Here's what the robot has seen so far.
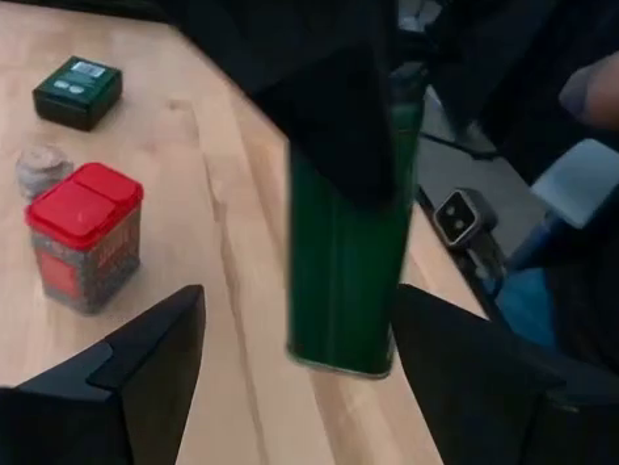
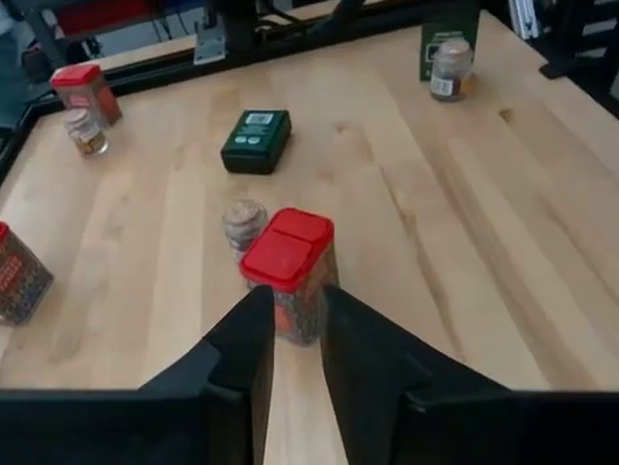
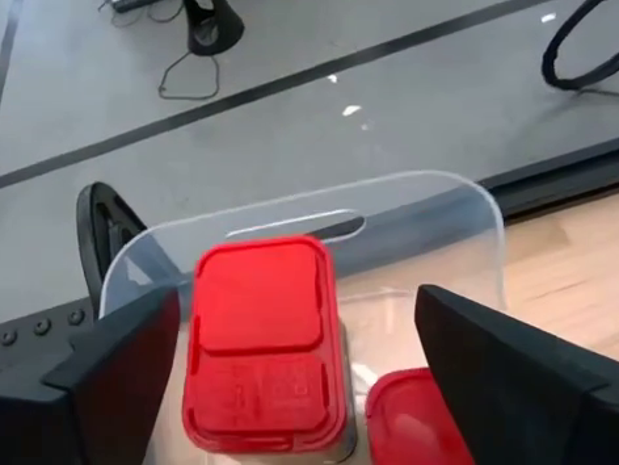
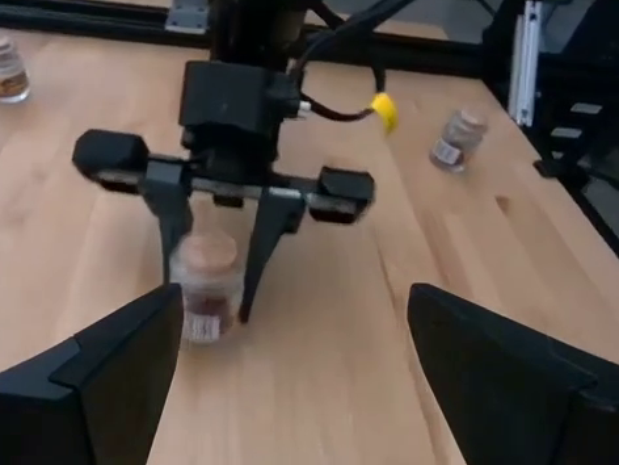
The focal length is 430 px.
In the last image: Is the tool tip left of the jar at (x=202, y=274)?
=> nope
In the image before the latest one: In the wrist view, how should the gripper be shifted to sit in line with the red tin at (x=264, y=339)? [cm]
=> About 0.7 centimetres left and 1.7 centimetres down.
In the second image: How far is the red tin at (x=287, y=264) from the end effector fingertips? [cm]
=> The gap is 16.6 centimetres.
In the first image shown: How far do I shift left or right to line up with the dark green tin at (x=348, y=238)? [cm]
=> Should be 1.3 centimetres right.
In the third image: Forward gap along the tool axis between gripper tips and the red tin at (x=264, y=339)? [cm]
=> I'd say 1.2 centimetres.
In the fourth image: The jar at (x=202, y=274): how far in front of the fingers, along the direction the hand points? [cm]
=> 9.6 centimetres or so.
